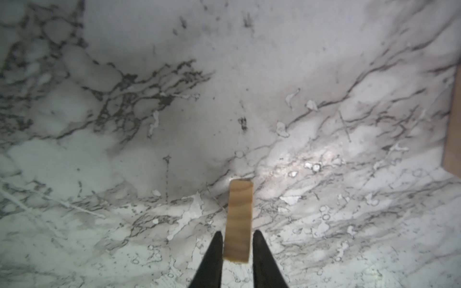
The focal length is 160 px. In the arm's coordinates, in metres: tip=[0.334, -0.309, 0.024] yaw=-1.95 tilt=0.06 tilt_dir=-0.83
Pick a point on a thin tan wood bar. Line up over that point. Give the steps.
Thin tan wood bar: pixel (238, 214)
Spot straight below the gripper: (235, 240)
Gap right in the picture ≈ 0.002 m
Gap up in the picture ≈ 0.016 m
Picture right, in the arm's axes = (cos(yaw), sin(yaw)) = (cos(-1.95), sin(-1.95)) = (-0.370, -0.929)
Picture up, in the arm's axes = (-sin(yaw), cos(yaw)) = (0.929, -0.370)
Move = gap right * picture right + gap up * picture up = 0.002 * (-0.370, -0.929) + 0.016 * (0.929, -0.370) = (0.014, -0.008) m
Target = tip + move = (0.334, -0.309) + (0.014, -0.008) = (0.348, -0.317) m
Length of the move = sqrt(0.014^2 + (-0.008)^2) = 0.016 m
Already lined up (within 0.02 m)? 0.016 < 0.02, so yes
